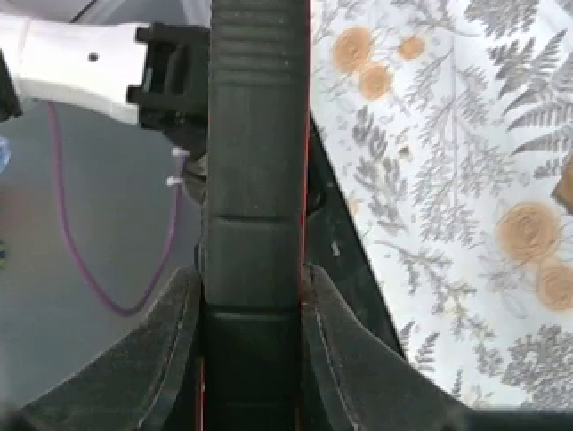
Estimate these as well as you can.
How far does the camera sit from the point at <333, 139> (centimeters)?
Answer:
Looks like 57.2 centimeters.
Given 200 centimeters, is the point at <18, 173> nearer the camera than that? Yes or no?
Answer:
Yes
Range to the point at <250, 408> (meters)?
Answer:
Somewhere near 0.118 meters.
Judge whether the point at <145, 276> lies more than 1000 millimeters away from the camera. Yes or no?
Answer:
No
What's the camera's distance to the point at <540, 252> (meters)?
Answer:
The camera is 0.458 meters from the point at <540, 252>.
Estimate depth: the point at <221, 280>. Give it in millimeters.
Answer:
Maybe 118 millimeters.
